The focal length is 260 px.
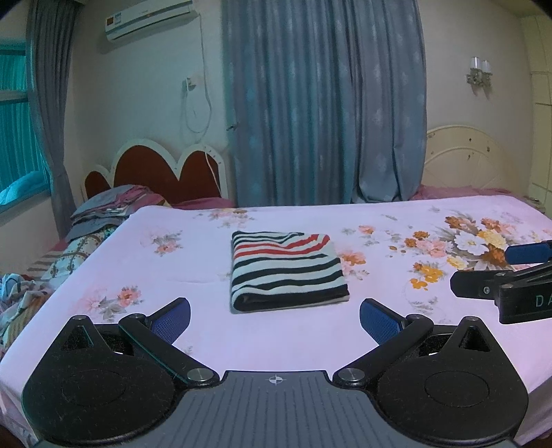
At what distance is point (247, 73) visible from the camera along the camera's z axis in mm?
1579

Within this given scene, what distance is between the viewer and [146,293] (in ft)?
1.675

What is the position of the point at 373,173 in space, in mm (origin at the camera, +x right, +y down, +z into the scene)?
(737, -491, 1824)

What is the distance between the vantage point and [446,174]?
1.848 m

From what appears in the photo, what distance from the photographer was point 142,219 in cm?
84.4

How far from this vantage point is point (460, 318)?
369 mm

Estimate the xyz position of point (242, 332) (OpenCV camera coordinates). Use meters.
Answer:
(-0.058, 0.159, 0.409)

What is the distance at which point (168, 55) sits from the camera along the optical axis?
1542 mm

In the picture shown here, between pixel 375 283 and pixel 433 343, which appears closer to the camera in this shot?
pixel 433 343

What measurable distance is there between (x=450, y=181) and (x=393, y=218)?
1617 millimetres

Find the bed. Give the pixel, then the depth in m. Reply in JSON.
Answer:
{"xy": [214, 331], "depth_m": 0.414}

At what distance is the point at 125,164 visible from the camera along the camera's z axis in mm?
1839

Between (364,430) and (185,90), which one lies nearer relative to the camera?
(364,430)

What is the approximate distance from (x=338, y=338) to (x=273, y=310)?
13.1 centimetres

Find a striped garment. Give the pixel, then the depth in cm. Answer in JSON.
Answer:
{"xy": [288, 272], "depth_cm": 50.0}

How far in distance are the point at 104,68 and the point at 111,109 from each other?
0.437 metres

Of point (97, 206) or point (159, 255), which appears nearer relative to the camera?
point (159, 255)

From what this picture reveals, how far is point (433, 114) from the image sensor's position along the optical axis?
1.650m

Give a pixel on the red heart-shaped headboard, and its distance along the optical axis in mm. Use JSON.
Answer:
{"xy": [155, 172], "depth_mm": 1878}

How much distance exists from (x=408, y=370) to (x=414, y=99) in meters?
2.152
